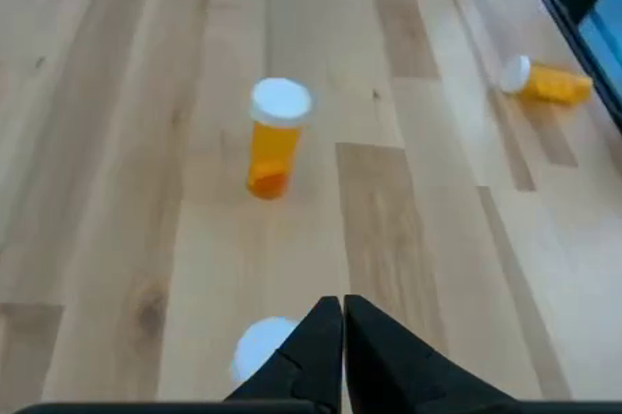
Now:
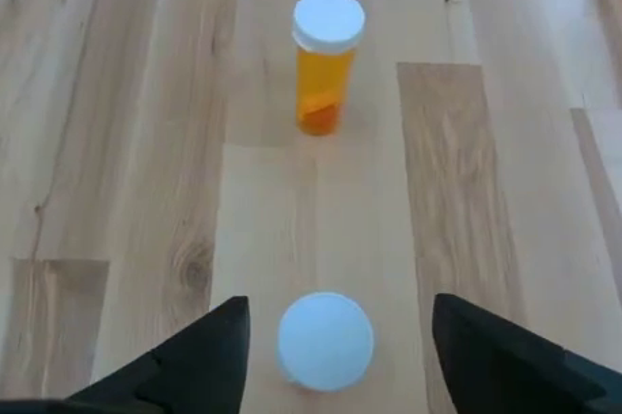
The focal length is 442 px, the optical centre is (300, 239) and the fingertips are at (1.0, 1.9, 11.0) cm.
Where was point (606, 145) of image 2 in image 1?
[507, 216]
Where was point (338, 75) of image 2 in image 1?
[288, 147]
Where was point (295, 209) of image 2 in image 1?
[245, 261]
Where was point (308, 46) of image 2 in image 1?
[263, 120]
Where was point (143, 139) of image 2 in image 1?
[104, 193]
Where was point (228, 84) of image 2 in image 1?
[187, 150]
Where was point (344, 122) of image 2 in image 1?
[290, 189]
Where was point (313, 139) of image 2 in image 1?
[262, 201]
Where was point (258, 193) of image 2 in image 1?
[212, 246]
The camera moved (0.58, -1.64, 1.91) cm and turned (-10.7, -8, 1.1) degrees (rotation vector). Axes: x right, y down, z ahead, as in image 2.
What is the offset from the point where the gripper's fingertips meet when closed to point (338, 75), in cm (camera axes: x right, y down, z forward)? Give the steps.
In image 1: (288, 147)
Lens distortion: small
With the camera's turn undone = (288, 147) rotated by (10.7, 8, -1.1) degrees = (349, 55)
Disparity in y = 55 - 75 = -20 px
Pixels from centre = 55 - 239 = -184 px
Depth = (focal length × move down - pixels from centre × move ahead) / disparity = (442 × (-1.64) - (-184) × 1.91) / (-20) = (-724.88 - (-351.44)) / (-20) = -373.44 / (-20) = 18.7 cm
Right of the camera = (x - centre x) × depth / focal length = (338 - 300) × 18.7 / 442 = 1.6 cm
Down from the camera = (y - centre y) × depth / focal length = (75 - 239) × 18.7 / 442 = -6.9 cm
Offset = (right, down, depth) - fingertips = (1.6, -6.9, 18.7) - (1.0, 1.9, 11.0) = (0.6, -8.8, 7.7) cm
Would closing now pinch that exact spot? no
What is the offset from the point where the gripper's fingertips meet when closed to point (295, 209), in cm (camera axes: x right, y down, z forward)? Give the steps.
In image 1: (245, 261)
Lens distortion: small
With the camera's turn undone = (245, 261) rotated by (10.7, 8, -1.1) degrees = (307, 179)
Disparity in y = 179 - 209 = -30 px
Pixels from centre = 179 - 239 = -60 px
Depth = (focal length × move down - pixels from centre × move ahead) / disparity = (442 × (-1.64) - (-60) × 1.91) / (-30) = (-724.88 - (-114.6)) / (-30) = -610.28 / (-30) = 20.3 cm
Right of the camera = (x - centre x) × depth / focal length = (295 - 300) × 20.3 / 442 = -0.2 cm
Down from the camera = (y - centre y) × depth / focal length = (209 - 239) × 20.3 / 442 = -1.4 cm
Offset = (right, down, depth) - fingertips = (-0.2, -1.4, 20.3) - (1.0, 1.9, 11.0) = (-1.2, -3.3, 9.3) cm
Would closing now pinch that exact spot? no
